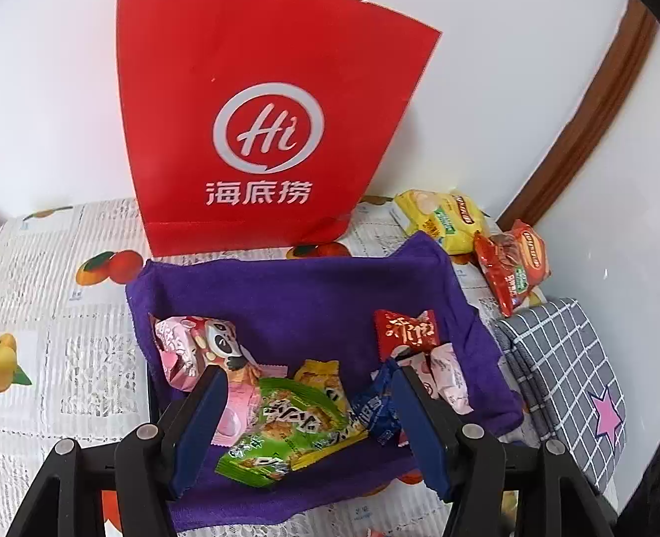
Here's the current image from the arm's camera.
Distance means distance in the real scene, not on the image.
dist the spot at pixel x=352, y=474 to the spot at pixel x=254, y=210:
10 inches.
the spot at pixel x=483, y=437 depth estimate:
3 inches.
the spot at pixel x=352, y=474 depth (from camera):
8 inches.
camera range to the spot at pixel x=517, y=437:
11 inches.
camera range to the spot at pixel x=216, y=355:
8 inches.
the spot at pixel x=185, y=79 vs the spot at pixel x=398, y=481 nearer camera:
The spot at pixel x=185, y=79.
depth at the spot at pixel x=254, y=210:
11 inches.
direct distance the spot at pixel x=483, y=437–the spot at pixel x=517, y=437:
12 inches.
